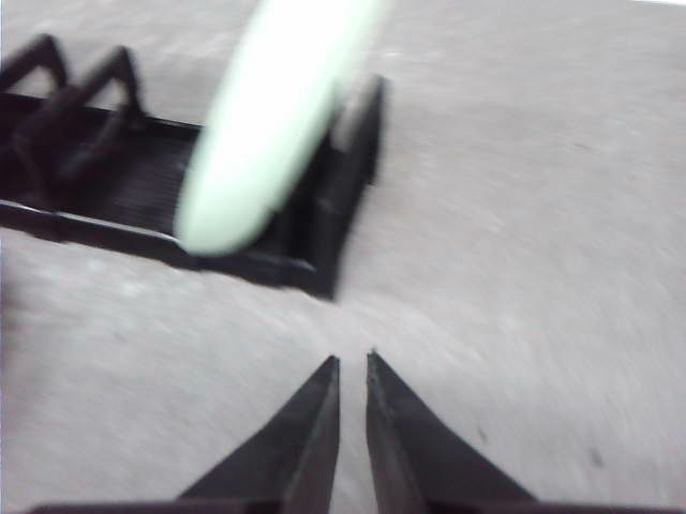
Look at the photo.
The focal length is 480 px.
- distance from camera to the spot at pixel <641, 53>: 47.5cm
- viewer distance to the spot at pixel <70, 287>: 28.3cm
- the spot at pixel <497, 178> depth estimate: 35.4cm
